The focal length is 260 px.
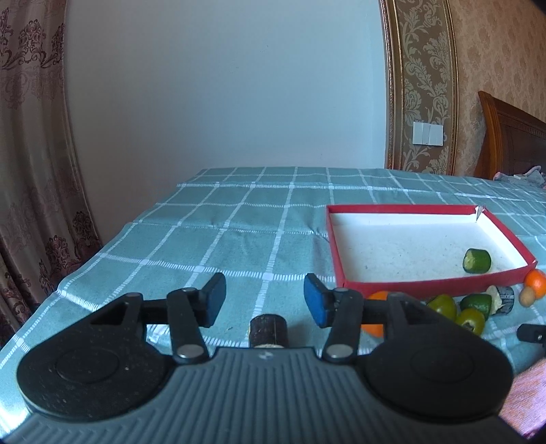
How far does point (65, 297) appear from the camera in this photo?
0.806ft

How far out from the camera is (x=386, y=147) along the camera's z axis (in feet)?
2.699

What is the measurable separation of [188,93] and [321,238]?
2.312ft

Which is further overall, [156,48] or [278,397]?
[156,48]

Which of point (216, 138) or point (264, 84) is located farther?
point (216, 138)

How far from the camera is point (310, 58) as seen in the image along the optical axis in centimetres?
74.1

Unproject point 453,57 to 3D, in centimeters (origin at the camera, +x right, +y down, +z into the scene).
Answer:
(78.3, -66.1, 67.8)

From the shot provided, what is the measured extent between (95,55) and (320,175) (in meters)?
0.922

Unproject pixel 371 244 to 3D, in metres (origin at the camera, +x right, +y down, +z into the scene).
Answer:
(0.148, 0.039, 0.329)

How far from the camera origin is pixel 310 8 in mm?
655

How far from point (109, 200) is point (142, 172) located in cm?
19.8

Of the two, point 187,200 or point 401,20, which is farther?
point 401,20

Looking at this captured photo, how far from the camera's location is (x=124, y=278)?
28.7 cm

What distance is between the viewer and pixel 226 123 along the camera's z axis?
2.713 feet

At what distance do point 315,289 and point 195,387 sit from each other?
0.075 m

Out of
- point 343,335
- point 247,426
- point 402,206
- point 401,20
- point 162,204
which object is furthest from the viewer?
point 401,20

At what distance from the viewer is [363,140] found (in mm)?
860

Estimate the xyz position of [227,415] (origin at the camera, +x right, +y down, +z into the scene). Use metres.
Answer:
(-0.007, 0.039, 0.038)

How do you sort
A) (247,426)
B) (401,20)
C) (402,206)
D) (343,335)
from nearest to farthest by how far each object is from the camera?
(247,426)
(343,335)
(402,206)
(401,20)

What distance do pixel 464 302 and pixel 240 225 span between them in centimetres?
33.4

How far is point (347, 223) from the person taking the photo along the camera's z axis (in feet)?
1.253

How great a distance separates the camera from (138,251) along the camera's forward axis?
348mm

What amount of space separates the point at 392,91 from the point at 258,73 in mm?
472
